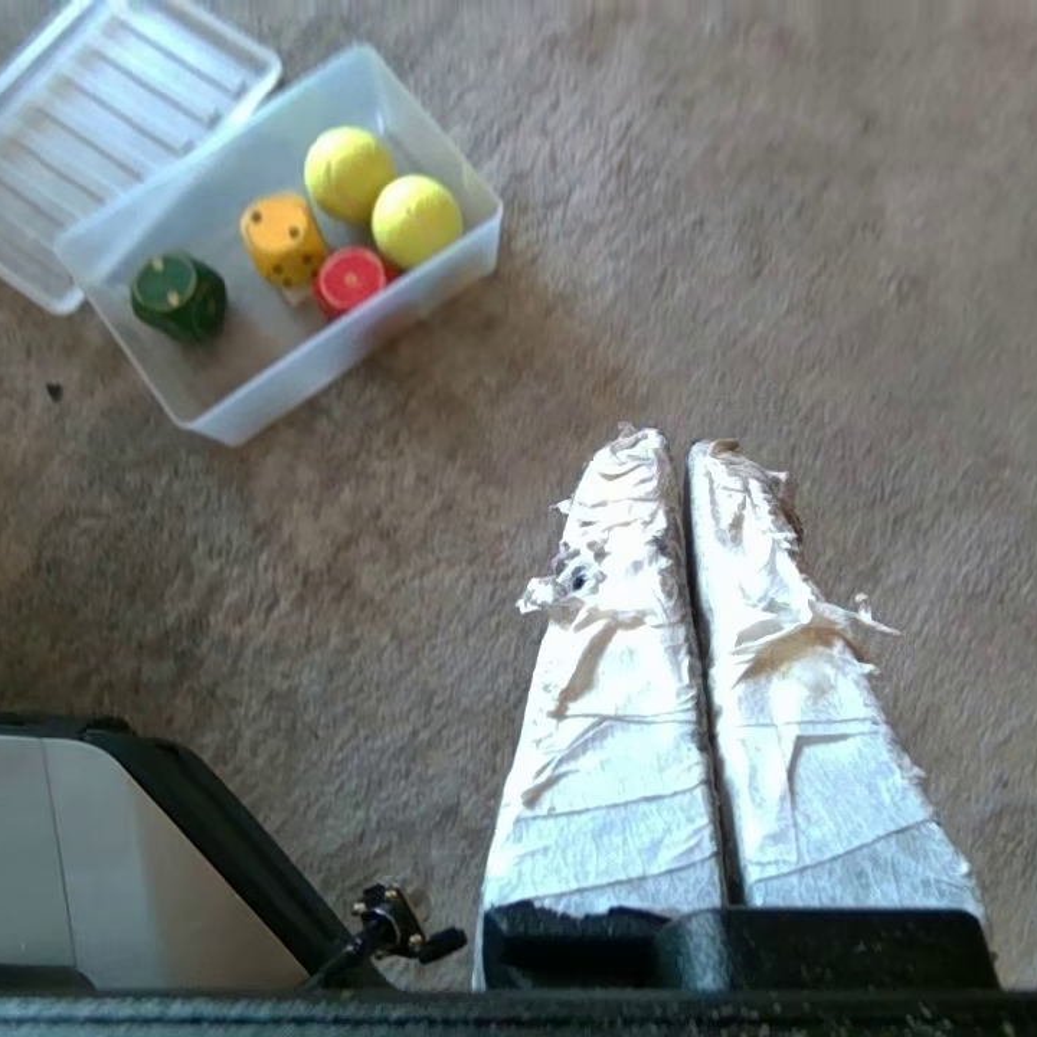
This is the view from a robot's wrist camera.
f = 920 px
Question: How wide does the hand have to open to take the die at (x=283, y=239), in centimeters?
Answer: approximately 5.2 cm

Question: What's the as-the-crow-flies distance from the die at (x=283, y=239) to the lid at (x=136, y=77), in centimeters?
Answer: approximately 24.0 cm

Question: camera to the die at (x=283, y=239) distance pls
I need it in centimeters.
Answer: approximately 66.3 cm

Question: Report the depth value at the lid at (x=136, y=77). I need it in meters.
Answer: approximately 0.753 m

